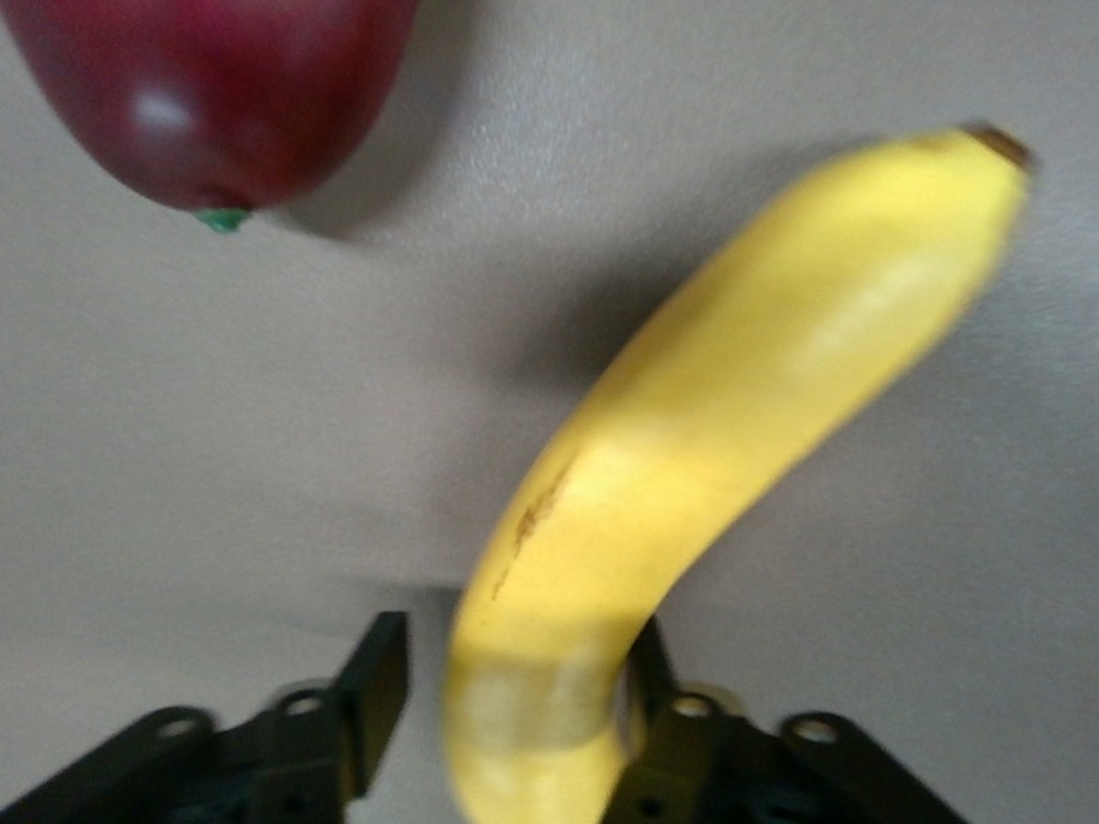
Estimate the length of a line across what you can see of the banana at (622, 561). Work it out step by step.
True span ≈ 15.7 cm
Edges: (456, 793), (932, 133)
Span in pixels = √((932 - 456)² + (793 - 133)²) = 814 px
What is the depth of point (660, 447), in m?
0.115
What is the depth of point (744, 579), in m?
0.162
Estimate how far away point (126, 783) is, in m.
0.094
